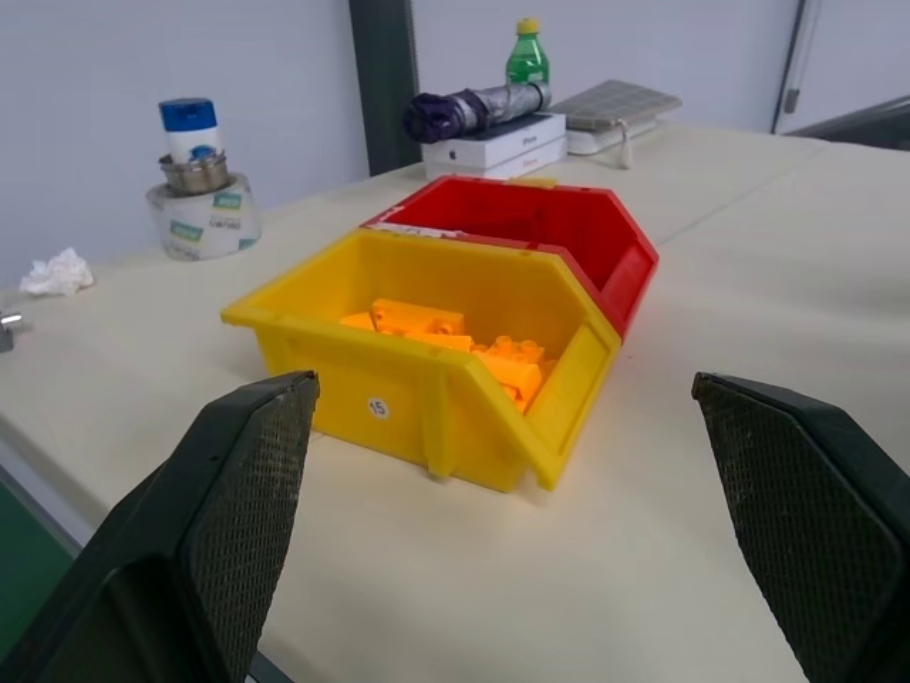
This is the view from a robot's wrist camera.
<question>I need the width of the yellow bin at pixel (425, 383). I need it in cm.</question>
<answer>18.0 centimeters</answer>
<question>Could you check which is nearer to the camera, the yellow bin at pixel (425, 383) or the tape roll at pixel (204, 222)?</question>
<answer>The yellow bin</answer>
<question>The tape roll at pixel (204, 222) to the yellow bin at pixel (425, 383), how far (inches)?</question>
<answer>14.8 inches</answer>
